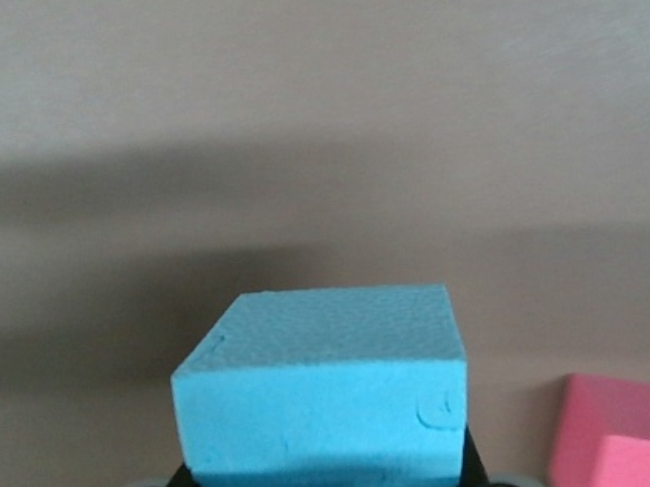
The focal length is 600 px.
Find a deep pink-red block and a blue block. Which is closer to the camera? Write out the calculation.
Deep pink-red block: pixel (646, 442), depth ≈ 25.0 cm
Blue block: pixel (319, 399), depth ≈ 11.3 cm
Depths: 11.3 < 25.0
Closer: blue block
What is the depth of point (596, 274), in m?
0.293
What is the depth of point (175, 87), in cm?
28.8
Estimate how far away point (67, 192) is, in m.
0.303
